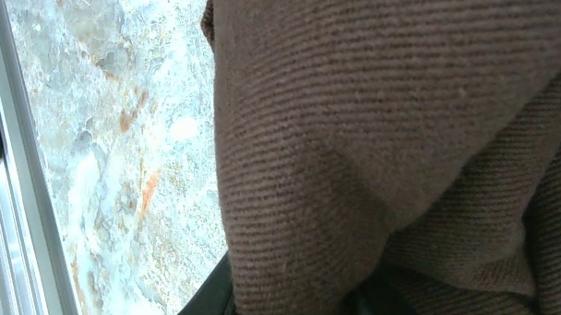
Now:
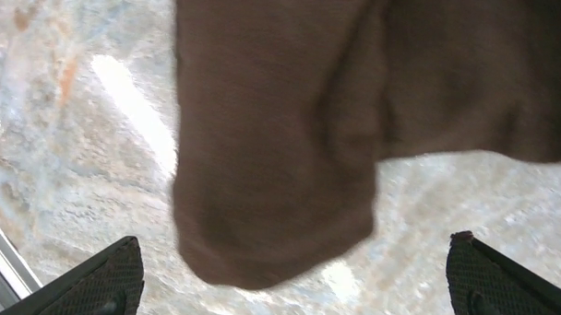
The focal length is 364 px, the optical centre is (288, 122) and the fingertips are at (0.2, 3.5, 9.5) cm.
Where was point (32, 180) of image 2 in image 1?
[109, 280]
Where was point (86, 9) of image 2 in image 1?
[173, 123]
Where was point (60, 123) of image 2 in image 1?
[136, 234]
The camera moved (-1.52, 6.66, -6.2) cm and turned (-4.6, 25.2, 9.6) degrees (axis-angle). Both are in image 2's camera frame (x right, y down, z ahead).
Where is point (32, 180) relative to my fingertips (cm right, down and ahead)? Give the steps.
Same point in image 1: (109, 280)
Lens distortion: small
Corrected for the turn = (109, 280) rotated by (4.6, -25.2, -9.6) degrees = (-105, 353)
Shift in y = 353 - 180 = 173 px
Pixels from centre = 353 - 122 = 231 px
Depth = (focal length × move down - pixels from centre × move ahead) / shift = (364 × 6.66 - 231 × (-6.2)) / 173 = (2424.24 - (-1432.2)) / 173 = 3856.44 / 173 = 22.3 cm
Right of the camera ≈ -15.9 cm
Down from the camera ≈ 3.6 cm
Offset = (right, down, depth) - fingertips = (-15.9, 3.6, 22.3) - (0.2, 3.5, 9.5) = (-16.1, 0.1, 12.8) cm
Between the fingers? no
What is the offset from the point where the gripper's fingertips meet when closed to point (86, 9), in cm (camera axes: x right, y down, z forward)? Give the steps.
Same point in image 1: (173, 123)
Lens distortion: small
Corrected for the turn = (173, 123) rotated by (4.6, -25.2, -9.6) degrees = (-48, 131)
Shift in x = -48 - 86 = -134 px
Pixels from centre = -48 - 288 = -336 px
Depth = (focal length × move right - pixels from centre × move ahead) / shift = (364 × (-1.52) - (-336) × (-6.2)) / (-134) = (-553.28 - 2083.2) / (-134) = -2636.48 / (-134) = 19.7 cm
Right of the camera ≈ -11.1 cm
Down from the camera ≈ -6.2 cm
Offset = (right, down, depth) - fingertips = (-11.1, -6.2, 19.7) - (0.2, 3.5, 9.5) = (-11.3, -9.7, 10.2) cm
Between the fingers? no
